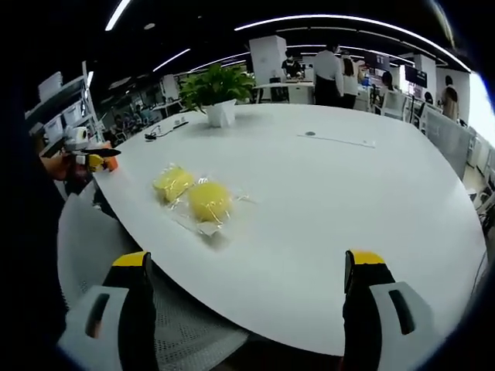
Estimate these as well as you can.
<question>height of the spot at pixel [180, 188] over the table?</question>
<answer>approximately 23 mm</answer>
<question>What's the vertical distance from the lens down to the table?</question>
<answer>approximately 228 mm</answer>
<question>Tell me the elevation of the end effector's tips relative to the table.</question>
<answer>approximately 107 mm</answer>
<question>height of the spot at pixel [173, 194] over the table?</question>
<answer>approximately 23 mm</answer>
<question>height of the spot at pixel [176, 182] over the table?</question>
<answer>approximately 38 mm</answer>
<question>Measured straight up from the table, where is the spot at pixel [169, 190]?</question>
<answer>approximately 35 mm</answer>
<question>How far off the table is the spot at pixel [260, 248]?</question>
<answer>approximately 0 mm</answer>
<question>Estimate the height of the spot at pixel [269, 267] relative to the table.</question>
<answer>approximately 0 mm</answer>
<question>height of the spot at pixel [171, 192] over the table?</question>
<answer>approximately 30 mm</answer>
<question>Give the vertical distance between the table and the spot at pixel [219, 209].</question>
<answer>approximately 25 mm</answer>
